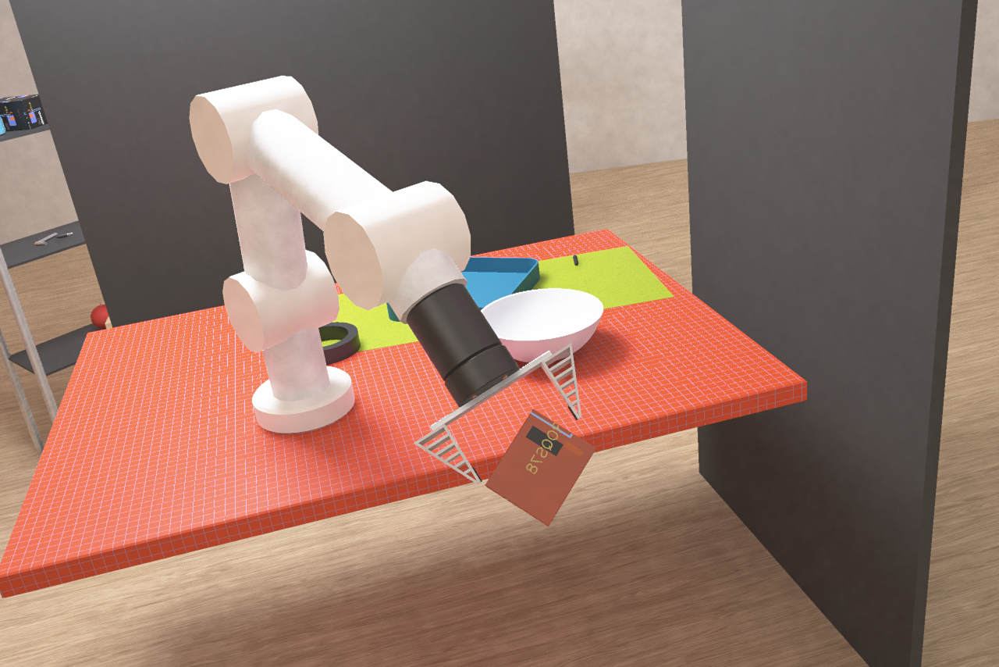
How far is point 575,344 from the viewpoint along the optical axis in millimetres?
1259

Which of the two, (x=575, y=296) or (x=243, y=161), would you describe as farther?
(x=575, y=296)

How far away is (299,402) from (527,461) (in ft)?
1.435

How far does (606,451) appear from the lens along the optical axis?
220.4cm

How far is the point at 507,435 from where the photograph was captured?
3.717ft

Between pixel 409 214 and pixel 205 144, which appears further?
pixel 205 144

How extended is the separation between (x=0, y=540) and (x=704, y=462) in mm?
1617

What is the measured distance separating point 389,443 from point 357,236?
1.153 ft

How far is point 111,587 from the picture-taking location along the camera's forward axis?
1.955 meters

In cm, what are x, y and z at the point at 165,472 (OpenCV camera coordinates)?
(-41.0, 17.1, 114.9)

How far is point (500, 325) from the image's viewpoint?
53.70 inches

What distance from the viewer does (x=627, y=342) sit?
1.327 m

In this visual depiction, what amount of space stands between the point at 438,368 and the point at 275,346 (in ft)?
1.180

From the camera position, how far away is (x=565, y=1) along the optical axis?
417.1cm

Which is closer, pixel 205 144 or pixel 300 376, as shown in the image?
pixel 205 144

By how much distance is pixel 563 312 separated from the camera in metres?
1.378

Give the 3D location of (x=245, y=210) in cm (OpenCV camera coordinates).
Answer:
(-29.5, -14.3, 109.0)
